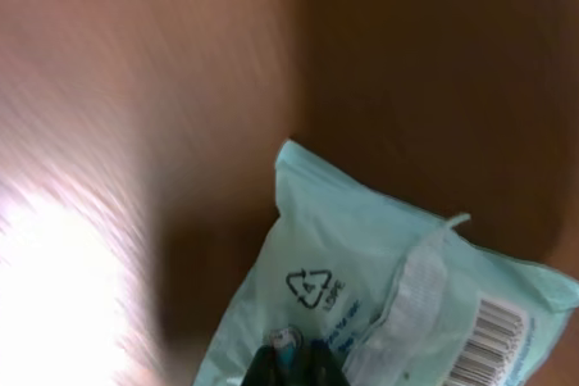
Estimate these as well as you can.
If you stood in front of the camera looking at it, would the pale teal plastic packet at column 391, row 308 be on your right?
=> no
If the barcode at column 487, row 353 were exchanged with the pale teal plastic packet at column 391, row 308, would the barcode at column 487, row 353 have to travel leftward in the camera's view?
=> yes
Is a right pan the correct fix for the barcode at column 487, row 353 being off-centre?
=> yes
